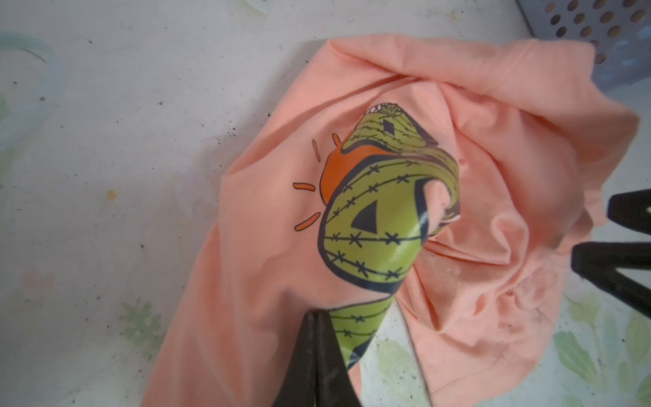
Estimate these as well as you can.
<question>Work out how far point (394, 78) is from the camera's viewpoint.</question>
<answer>16.6 cm</answer>
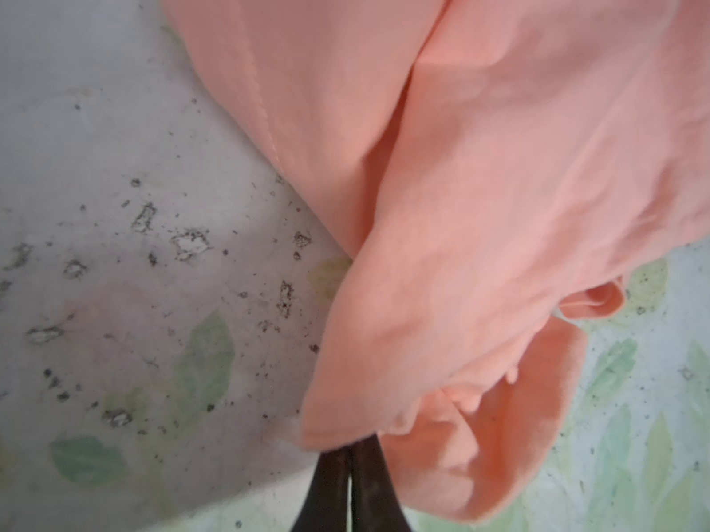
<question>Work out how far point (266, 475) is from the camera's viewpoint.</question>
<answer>10.8 cm</answer>
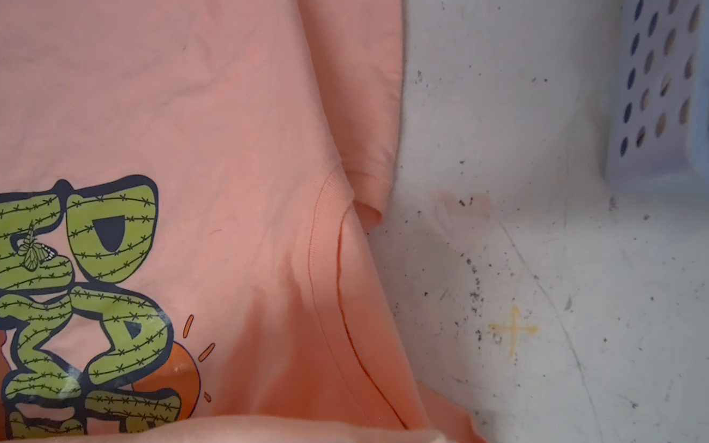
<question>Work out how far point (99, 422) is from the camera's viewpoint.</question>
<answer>25.1 cm</answer>
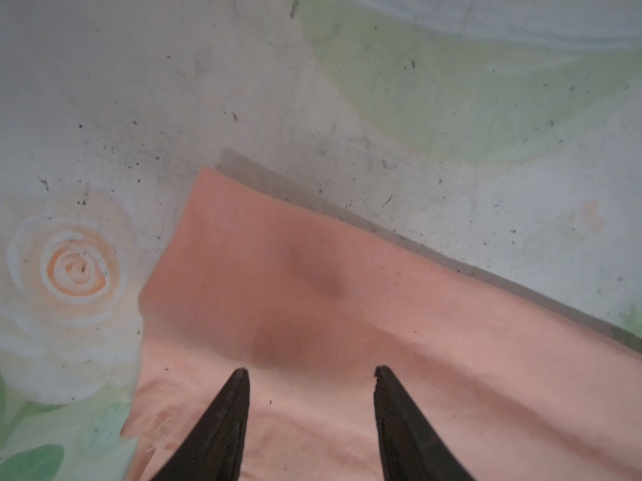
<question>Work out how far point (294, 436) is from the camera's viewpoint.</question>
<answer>13.6 cm</answer>
